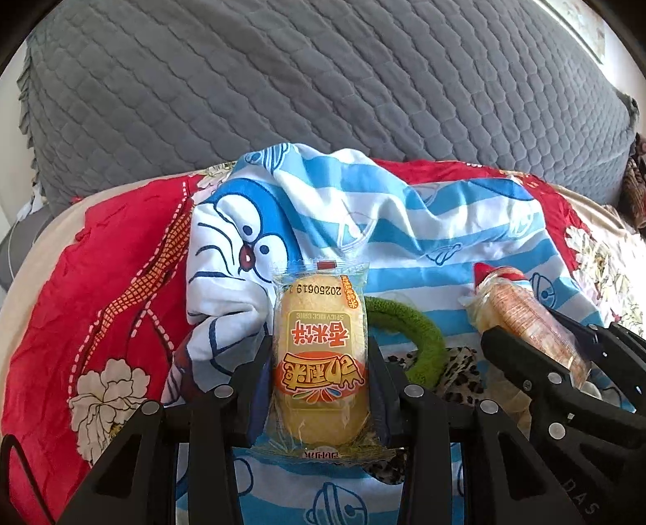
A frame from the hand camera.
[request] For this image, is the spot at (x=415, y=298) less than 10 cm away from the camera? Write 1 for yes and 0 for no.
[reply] 0
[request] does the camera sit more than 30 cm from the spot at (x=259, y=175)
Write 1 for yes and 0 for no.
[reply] 0
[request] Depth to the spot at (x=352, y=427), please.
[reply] Roughly 8.2 cm
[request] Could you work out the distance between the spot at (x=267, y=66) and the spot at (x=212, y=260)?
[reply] Roughly 33.5 cm
